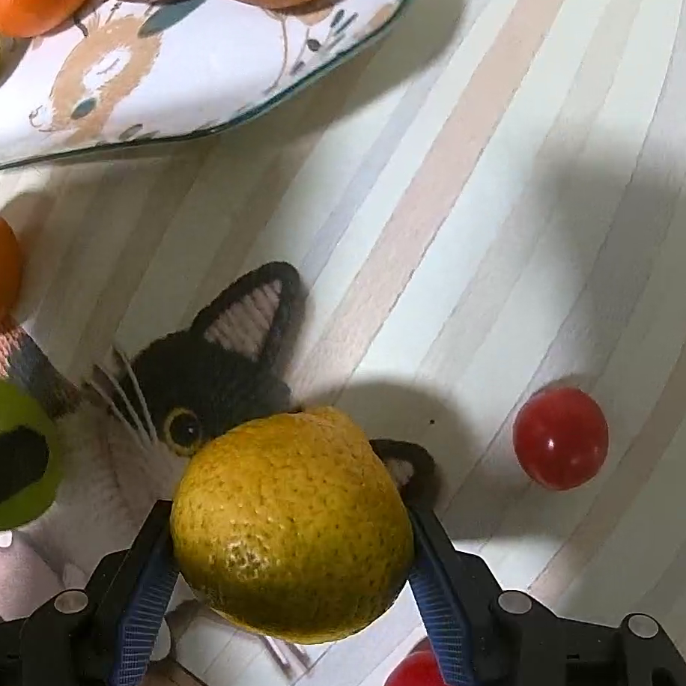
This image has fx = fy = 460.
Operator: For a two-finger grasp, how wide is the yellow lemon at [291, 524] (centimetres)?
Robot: 4.9 cm
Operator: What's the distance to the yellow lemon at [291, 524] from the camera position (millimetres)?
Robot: 85 mm
